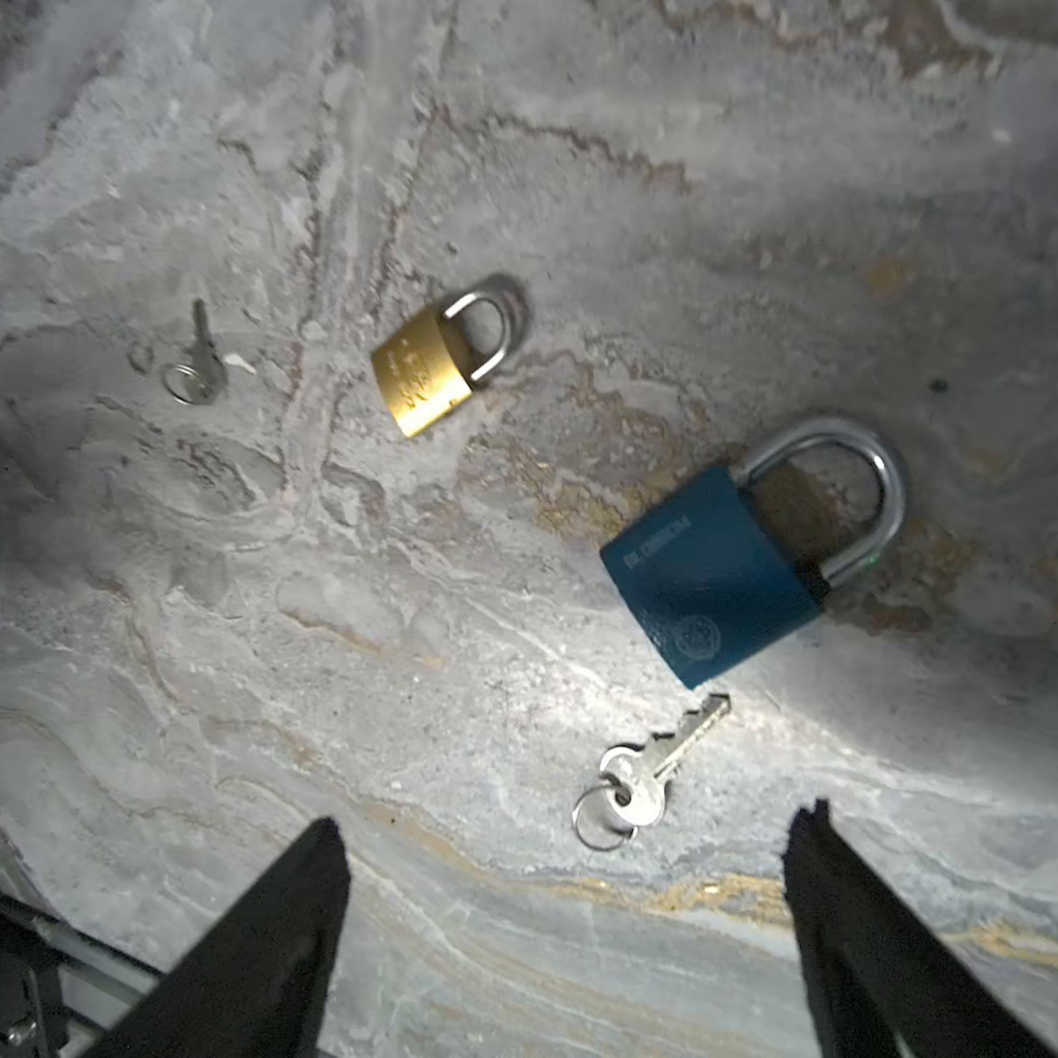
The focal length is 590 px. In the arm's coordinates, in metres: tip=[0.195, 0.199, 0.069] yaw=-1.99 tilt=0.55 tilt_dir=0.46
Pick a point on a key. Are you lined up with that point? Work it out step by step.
Key: pixel (640, 769)
Going straight down, the gripper lands at: (664, 695)
Error right in the picture ≈ -0.006 m
Error up in the picture ≈ -0.020 m
Picture right, in the arm's axes = (cos(yaw), sin(yaw)) = (cos(-1.99), sin(-1.99)) = (-0.407, -0.913)
Picture up, in the arm's axes = (-sin(yaw), cos(yaw)) = (0.913, -0.407)
Move = error right * picture right + error up * picture up = -0.006 * (-0.407, -0.913) + (-0.020) * (0.913, -0.407) = (-0.016, 0.014) m
New position = tip + move = (0.195, 0.199) + (-0.016, 0.014) = (0.179, 0.213) m
Distance to move = sqrt((-0.016)^2 + 0.014^2) = 0.021 m
Lined up (within 0.02 m)? 0.021 >= 0.02, so no
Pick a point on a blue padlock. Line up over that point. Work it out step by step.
Blue padlock: pixel (711, 585)
Going straight down, the gripper lands at: (664, 695)
Error right in the picture ≈ 0.013 m
Error up in the picture ≈ 0.031 m
Picture right, in the arm's axes = (cos(yaw), sin(yaw)) = (cos(-1.99), sin(-1.99)) = (-0.407, -0.913)
Picture up, in the arm's axes = (-sin(yaw), cos(yaw)) = (0.913, -0.407)
Move = error right * picture right + error up * picture up = 0.013 * (-0.407, -0.913) + 0.031 * (0.913, -0.407) = (0.023, -0.024) m
New position = tip + move = (0.195, 0.199) + (0.023, -0.024) = (0.218, 0.175) m
Distance to move = sqrt(0.023^2 + (-0.024)^2) = 0.033 m
Lined up before the move (within 0.02 m)? 0.033 >= 0.02, so no
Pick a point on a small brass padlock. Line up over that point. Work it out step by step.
Small brass padlock: pixel (423, 361)
Going straight down, the gripper lands at: (664, 695)
Error right in the picture ≈ -0.061 m
Error up in the picture ≈ 0.079 m
Picture right, in the arm's axes = (cos(yaw), sin(yaw)) = (cos(-1.99), sin(-1.99)) = (-0.407, -0.913)
Picture up, in the arm's axes = (-sin(yaw), cos(yaw)) = (0.913, -0.407)
Move = error right * picture right + error up * picture up = -0.061 * (-0.407, -0.913) + 0.079 * (0.913, -0.407) = (0.097, 0.024) m
New position = tip + move = (0.195, 0.199) + (0.097, 0.024) = (0.292, 0.223) m
Distance to move = sqrt(0.097^2 + 0.024^2) = 0.100 m
Lined up before the move (within 0.02 m)? 0.100 >= 0.02, so no
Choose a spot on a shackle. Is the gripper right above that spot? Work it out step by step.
Shackle: pixel (817, 431)
Going straight down, the gripper lands at: (664, 695)
Error right in the picture ≈ 0.033 m
Error up in the picture ≈ 0.062 m
Picture right, in the arm's axes = (cos(yaw), sin(yaw)) = (cos(-1.99), sin(-1.99)) = (-0.407, -0.913)
Picture up, in the arm's axes = (-sin(yaw), cos(yaw)) = (0.913, -0.407)
Move = error right * picture right + error up * picture up = 0.033 * (-0.407, -0.913) + 0.062 * (0.913, -0.407) = (0.043, -0.055) m
New position = tip + move = (0.195, 0.199) + (0.043, -0.055) = (0.238, 0.144) m
Distance to move = sqrt(0.043^2 + (-0.055)^2) = 0.070 m
Lined up (within 0.02 m)? 0.070 >= 0.02, so no
